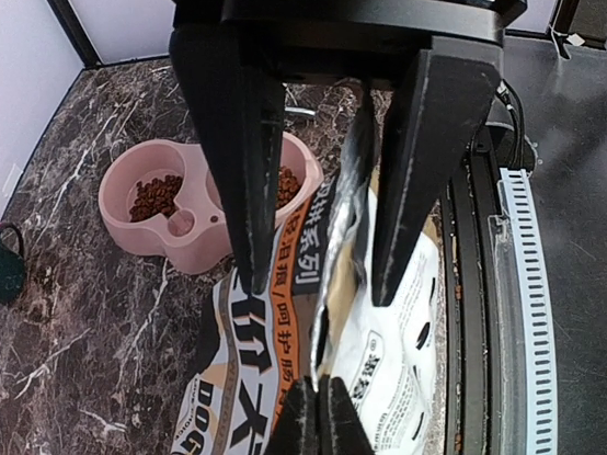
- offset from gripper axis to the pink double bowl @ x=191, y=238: Left: 134 mm; down: 119 mm
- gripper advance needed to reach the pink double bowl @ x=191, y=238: 280 mm
